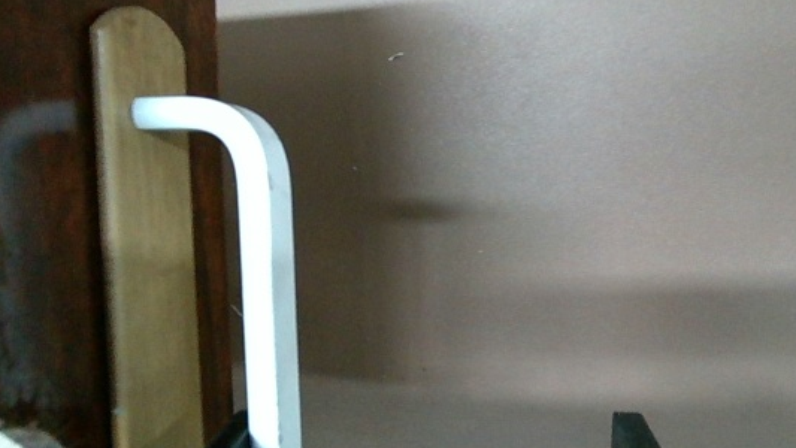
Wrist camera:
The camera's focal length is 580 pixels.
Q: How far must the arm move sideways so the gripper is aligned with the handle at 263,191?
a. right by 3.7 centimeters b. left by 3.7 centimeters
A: b
